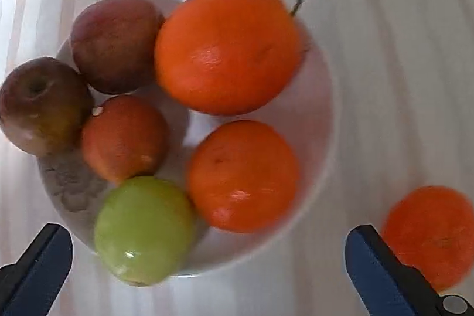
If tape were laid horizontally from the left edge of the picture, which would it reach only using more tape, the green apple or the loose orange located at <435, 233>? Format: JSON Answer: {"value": "the loose orange"}
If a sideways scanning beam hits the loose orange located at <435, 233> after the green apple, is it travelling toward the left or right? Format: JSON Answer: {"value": "right"}
